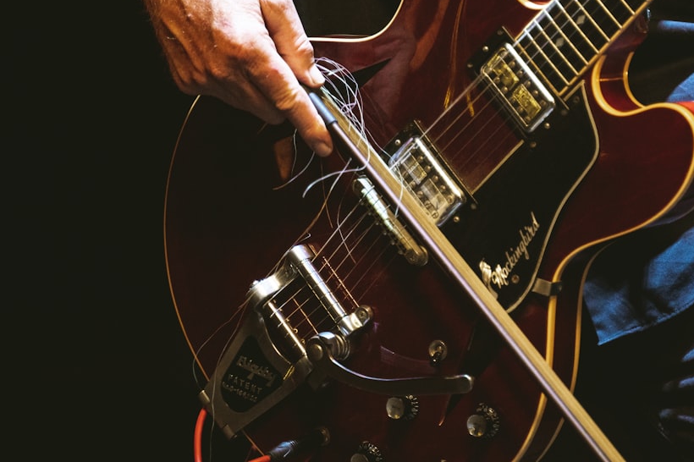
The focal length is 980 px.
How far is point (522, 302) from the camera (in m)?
0.767
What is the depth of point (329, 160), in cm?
82.7
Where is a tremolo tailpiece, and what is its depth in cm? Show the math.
Location: (294, 353)
Endpoints: (220, 358), (469, 376)
Size in the image = √((469 - 220)² + (376 - 358)²) = 250 px
Real size ≈ 20.5 cm
Distance from the camera = focal length · real size / size in the image = 980 · 20.5 / 250 = 80.4 cm
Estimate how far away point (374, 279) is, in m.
0.798
